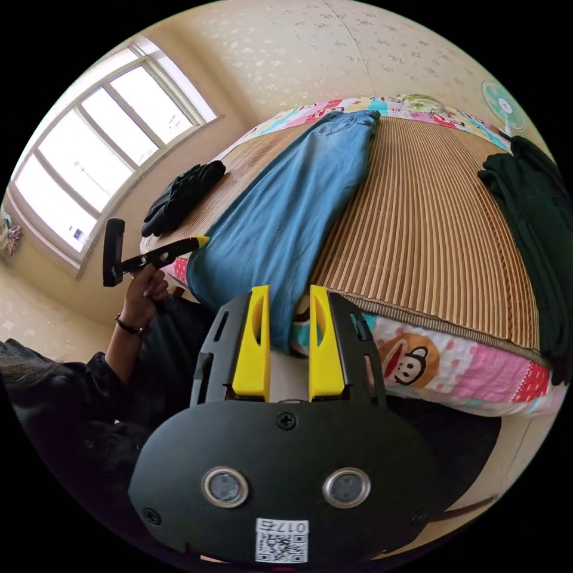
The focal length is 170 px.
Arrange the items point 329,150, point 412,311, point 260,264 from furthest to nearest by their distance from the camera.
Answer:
point 329,150
point 260,264
point 412,311

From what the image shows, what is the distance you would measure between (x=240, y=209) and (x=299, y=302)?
8.23 inches

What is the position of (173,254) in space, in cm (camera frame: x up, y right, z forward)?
(6.0, -17.7, 22.3)

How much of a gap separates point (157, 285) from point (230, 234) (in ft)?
0.461

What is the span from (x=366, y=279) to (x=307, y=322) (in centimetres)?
6.8

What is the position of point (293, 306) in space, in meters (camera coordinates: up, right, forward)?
(-0.013, 0.007, 0.159)

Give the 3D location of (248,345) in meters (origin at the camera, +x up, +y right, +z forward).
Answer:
(-0.025, -0.018, 0.076)

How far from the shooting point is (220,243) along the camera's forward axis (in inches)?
9.58

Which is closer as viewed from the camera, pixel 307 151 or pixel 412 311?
pixel 412 311

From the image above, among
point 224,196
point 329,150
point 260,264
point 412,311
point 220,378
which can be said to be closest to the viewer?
point 220,378

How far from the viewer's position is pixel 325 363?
69mm

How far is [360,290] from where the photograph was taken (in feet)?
0.457

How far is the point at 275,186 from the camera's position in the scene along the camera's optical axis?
261 millimetres

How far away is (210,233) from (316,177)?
0.678 feet

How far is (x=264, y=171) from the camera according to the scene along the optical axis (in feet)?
1.024

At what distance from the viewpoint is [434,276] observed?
0.117 meters

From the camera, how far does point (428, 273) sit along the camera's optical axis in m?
0.120

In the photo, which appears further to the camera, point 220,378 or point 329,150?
point 329,150

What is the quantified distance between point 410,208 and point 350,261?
11.3cm

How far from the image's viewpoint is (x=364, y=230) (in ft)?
0.540

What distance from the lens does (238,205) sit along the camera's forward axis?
11.14 inches

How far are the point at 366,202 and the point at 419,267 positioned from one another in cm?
10.9
